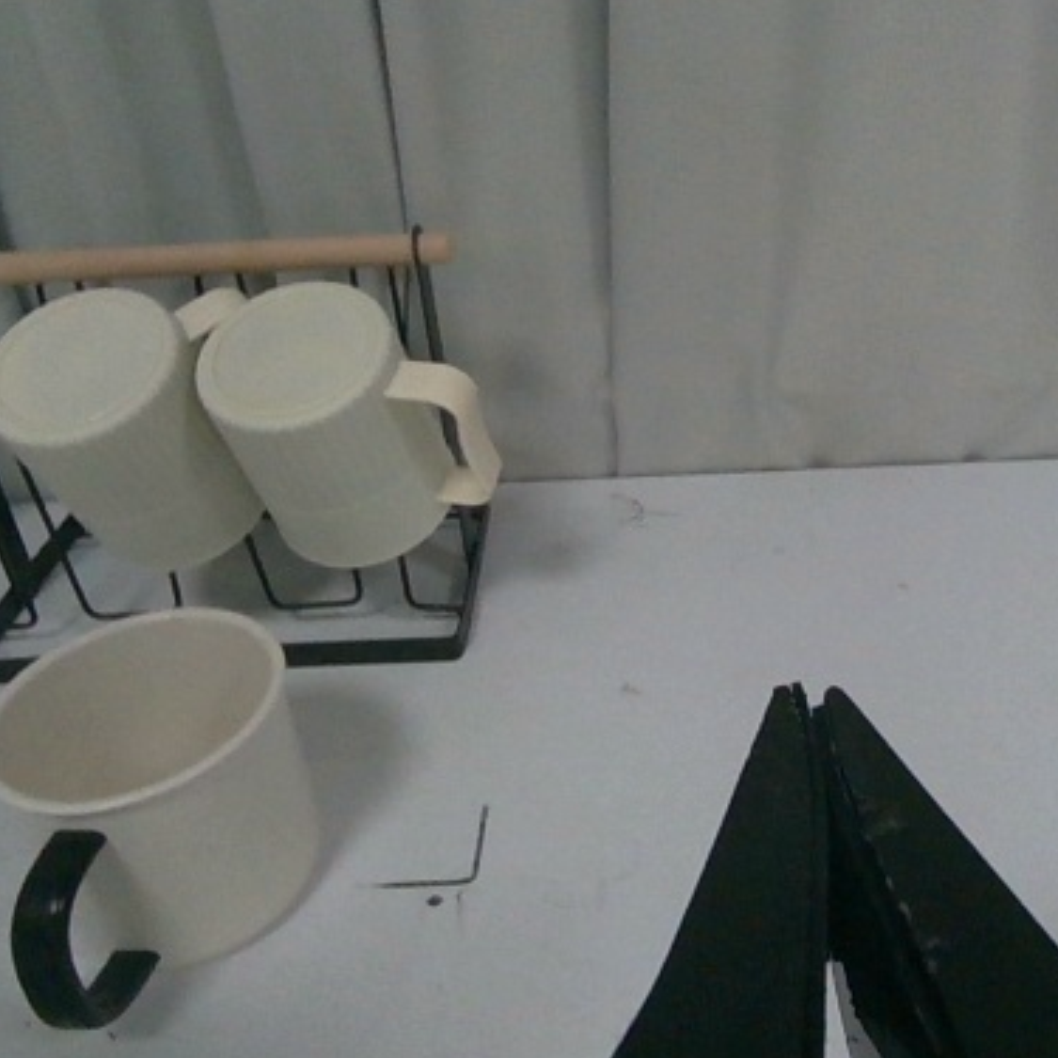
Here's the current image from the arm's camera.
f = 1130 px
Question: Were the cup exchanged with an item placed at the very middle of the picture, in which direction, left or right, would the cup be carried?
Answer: right

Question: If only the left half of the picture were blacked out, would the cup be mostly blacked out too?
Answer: yes

